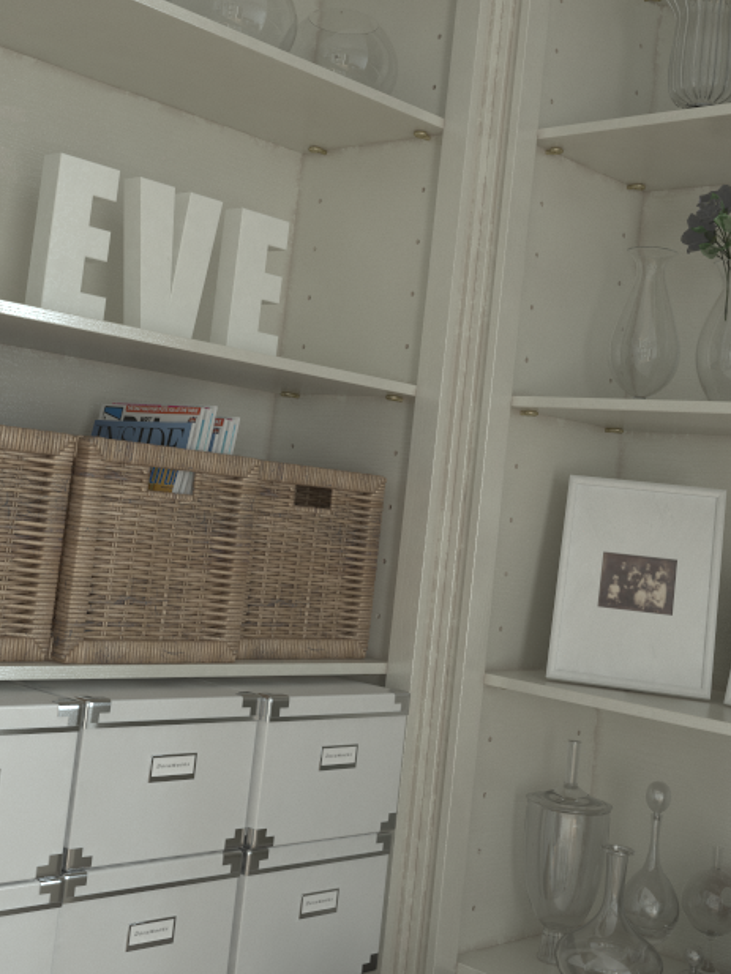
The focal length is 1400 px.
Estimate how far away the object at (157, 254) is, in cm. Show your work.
Endpoints: (34, 227), (281, 278)
Actual size ≈ 33.8 cm
Apparent size = √((281 − 34)² + (278 − 227)²) = 252 px
Distance = focal length × actual size ÷ apparent size = 1400 × 33.8 ÷ 252 = 187.8 cm
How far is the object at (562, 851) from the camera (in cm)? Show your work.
Endpoints: (570, 740), (556, 950)
Actual size ≈ 31.2 cm
Apparent size = √((570 − 556)² + (950 − 740)²) = 210 px
Distance = focal length × actual size ÷ apparent size = 1400 × 31.2 ÷ 210 = 208.0 cm
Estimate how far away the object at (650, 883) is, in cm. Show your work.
Endpoints: (651, 782), (651, 942)
Actual size ≈ 23.7 cm
Apparent size = 942 − 782 = 160 px
Distance = focal length × actual size ÷ apparent size = 1400 × 23.7 ÷ 160 = 207.4 cm
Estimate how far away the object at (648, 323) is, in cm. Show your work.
Endpoints: (644, 247), (644, 398)
Actual size ≈ 23.3 cm
Apparent size = 398 − 247 = 151 px
Distance = focal length × actual size ÷ apparent size = 1400 × 23.3 ÷ 151 = 216.0 cm
